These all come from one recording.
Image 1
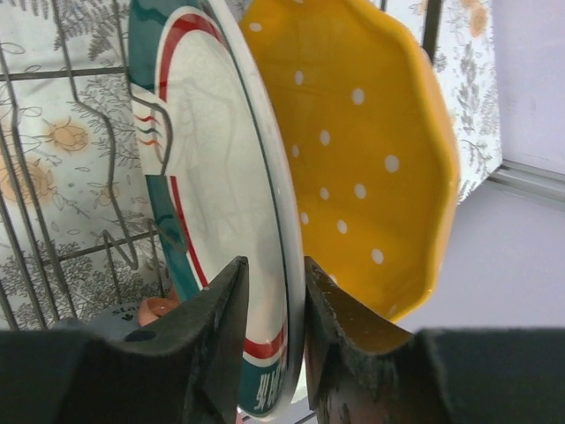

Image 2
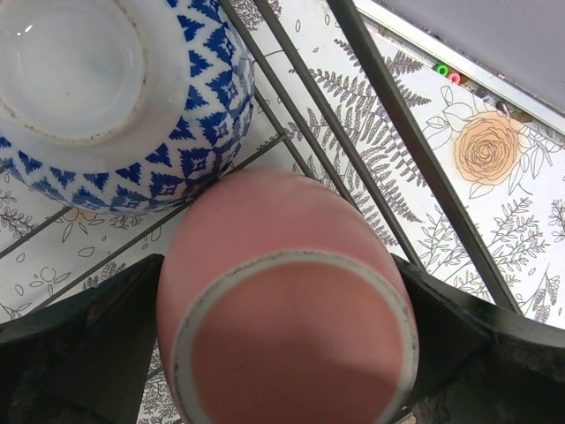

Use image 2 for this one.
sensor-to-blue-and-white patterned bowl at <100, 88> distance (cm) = 11.4
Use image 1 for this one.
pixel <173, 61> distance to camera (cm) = 18.5
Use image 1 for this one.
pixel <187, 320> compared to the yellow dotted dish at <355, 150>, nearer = pixel <187, 320>
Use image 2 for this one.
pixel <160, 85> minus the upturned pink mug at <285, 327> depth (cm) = 3.9
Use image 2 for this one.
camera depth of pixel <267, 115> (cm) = 19.7
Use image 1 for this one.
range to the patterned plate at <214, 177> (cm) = 18.9
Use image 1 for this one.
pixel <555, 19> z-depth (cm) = 38.8
